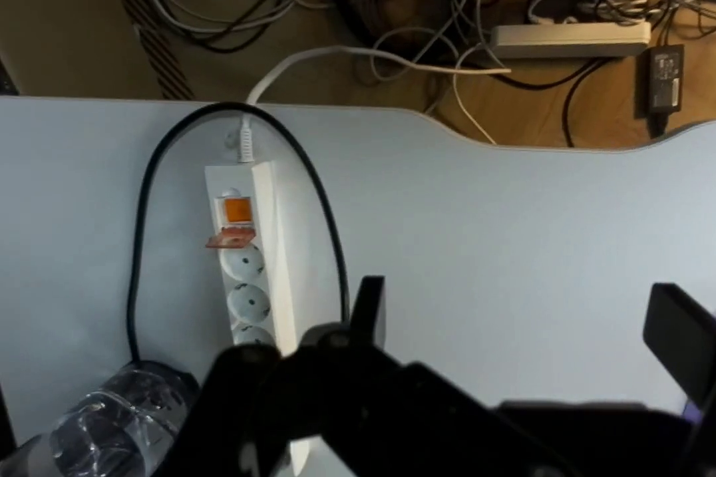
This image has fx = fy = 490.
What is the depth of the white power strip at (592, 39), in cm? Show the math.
Physical span ≈ 31.7 cm
Edge pixels: (490, 43), (650, 38)
Span in pixels = √((650 - 490)² + (43 - 38)²) = 160 px
Depth = focal length × physical span / span in pixels = 490 × 31.7 / 160 = 97.1 cm
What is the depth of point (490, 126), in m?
1.118
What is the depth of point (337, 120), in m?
0.429
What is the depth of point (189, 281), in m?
0.490
